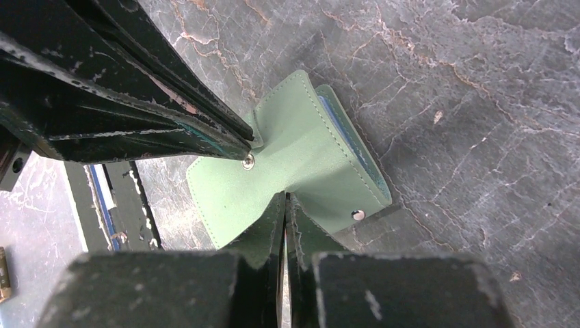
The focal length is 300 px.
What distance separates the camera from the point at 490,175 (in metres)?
0.12

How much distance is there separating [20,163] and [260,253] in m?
0.11

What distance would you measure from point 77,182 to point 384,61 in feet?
1.09

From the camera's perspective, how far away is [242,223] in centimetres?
16.7

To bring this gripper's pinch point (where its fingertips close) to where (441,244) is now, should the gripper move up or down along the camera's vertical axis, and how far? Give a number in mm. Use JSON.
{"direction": "down", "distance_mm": 19}

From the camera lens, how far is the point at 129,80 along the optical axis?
0.308 ft

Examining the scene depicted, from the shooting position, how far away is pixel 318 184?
141mm

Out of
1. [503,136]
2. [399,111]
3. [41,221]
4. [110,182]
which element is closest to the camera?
[503,136]

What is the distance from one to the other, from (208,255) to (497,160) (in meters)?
0.13

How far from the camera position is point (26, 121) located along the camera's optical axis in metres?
0.09

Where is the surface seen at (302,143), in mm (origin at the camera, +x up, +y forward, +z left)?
(10, 143, -7)

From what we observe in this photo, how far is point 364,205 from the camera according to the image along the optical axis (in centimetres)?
13.5

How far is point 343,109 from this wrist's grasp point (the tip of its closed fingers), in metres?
0.06

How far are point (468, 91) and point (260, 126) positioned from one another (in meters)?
0.10

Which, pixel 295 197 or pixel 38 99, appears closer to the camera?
pixel 38 99

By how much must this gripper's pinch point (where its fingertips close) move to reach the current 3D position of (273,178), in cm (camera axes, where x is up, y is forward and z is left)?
(1.0, 0.4, 0.6)

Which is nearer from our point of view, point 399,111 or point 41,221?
point 399,111

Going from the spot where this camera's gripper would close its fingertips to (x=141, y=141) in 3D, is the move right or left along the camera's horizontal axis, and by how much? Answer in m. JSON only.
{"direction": "left", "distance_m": 0.066}

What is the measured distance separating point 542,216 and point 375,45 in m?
0.10

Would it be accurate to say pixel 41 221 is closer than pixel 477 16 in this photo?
No

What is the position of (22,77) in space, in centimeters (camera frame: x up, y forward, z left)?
(2.6, 8.7, 7.9)

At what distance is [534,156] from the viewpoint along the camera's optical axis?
4.49 inches

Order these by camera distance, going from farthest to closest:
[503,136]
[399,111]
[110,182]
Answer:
1. [110,182]
2. [399,111]
3. [503,136]

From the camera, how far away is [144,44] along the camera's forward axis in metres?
0.10

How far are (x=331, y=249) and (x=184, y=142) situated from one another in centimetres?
8.8

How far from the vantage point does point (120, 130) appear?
0.12 m

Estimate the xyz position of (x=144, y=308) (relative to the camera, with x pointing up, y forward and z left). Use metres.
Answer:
(-0.015, 0.030, 0.015)
